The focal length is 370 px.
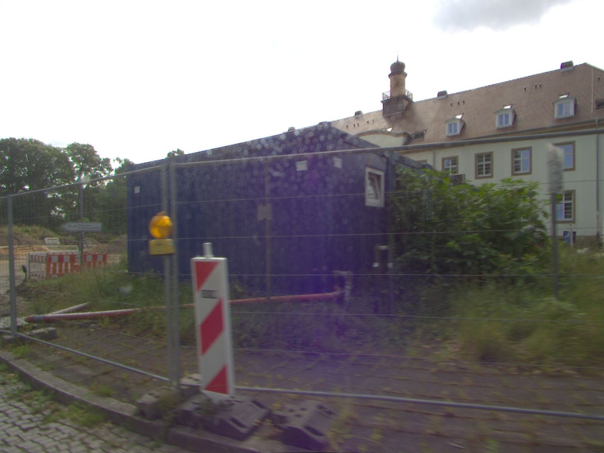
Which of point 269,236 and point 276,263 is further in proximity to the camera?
point 276,263

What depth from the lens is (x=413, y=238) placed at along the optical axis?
7218mm

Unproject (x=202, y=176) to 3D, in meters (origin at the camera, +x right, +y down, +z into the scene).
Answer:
(-2.03, -0.98, 7.63)

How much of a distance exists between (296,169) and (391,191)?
2.37 meters

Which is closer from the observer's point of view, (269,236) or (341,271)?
(269,236)

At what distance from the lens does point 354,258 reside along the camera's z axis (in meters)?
6.45

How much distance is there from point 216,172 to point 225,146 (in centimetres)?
54

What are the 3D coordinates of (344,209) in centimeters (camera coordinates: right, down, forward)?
(72, -27, 625)

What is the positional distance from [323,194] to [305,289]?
152cm

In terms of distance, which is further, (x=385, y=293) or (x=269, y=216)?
(x=385, y=293)

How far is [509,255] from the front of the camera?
625 centimetres

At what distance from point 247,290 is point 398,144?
4784mm

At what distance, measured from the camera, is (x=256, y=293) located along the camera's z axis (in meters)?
6.33

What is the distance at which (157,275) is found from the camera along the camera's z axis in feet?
26.0

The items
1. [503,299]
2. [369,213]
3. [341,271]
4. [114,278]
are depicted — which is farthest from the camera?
[114,278]

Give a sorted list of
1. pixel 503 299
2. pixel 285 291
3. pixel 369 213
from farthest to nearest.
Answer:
pixel 369 213 → pixel 285 291 → pixel 503 299

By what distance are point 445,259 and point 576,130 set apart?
4303mm

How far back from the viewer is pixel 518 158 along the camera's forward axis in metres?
31.2

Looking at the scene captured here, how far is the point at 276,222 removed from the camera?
643 cm

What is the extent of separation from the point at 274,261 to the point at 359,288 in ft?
5.02

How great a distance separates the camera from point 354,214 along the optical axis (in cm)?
649

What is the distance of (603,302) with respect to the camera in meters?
4.79

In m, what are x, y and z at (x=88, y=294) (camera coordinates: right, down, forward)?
(-4.08, 1.25, 7.19)
